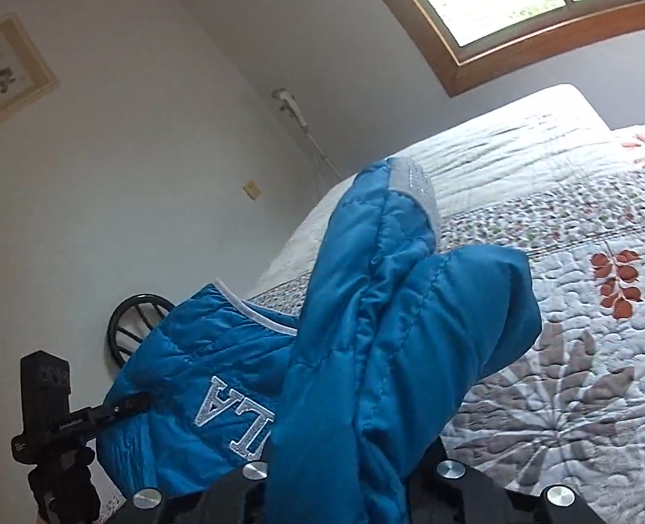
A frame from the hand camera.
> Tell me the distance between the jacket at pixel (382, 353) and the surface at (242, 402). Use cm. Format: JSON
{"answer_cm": 23.3}
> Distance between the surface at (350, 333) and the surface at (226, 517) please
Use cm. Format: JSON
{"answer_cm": 5.4}
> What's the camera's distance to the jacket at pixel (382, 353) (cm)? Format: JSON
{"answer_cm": 8.6}
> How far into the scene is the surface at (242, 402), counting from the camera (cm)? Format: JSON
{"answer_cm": 28.3}
